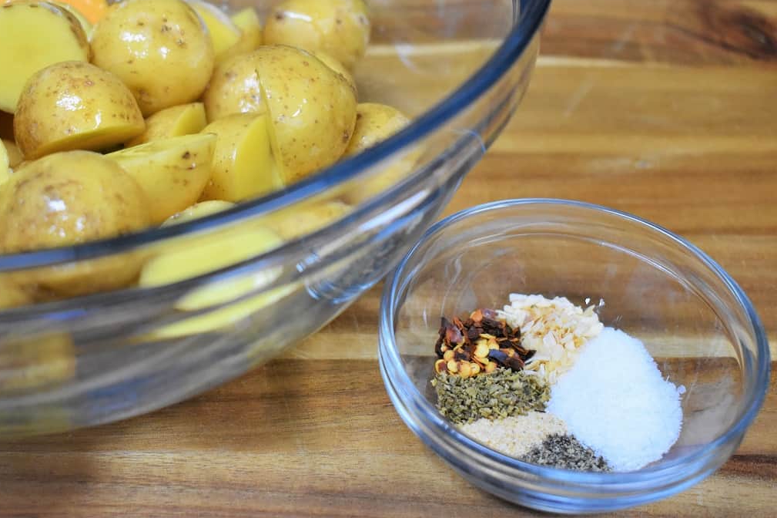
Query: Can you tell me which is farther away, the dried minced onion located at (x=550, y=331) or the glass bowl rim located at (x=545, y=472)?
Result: dried minced onion
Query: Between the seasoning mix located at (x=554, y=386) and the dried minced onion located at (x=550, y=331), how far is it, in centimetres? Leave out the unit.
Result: 1.7
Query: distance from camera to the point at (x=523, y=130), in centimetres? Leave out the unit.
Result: 45.7
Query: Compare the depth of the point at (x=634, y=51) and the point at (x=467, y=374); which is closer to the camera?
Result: point at (x=467, y=374)
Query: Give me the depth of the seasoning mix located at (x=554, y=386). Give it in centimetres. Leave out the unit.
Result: 36.3
